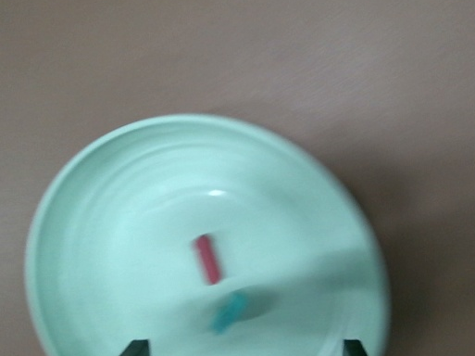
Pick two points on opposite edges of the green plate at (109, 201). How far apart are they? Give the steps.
Real size: about 19.6 cm
Edge pixels: (24, 273), (384, 273)
Apparent size = 384 - 24 = 360 px
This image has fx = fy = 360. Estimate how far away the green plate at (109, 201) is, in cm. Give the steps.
Depth = focal length * real size / apparent size = 360 * 19.6 / 360 = 19.6 cm
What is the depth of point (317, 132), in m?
0.186
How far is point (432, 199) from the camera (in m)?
0.184
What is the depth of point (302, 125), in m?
0.187
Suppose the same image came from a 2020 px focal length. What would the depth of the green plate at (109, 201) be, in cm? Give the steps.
Depth = focal length * real size / apparent size = 2020 * 19.6 / 360 = 110.0 cm
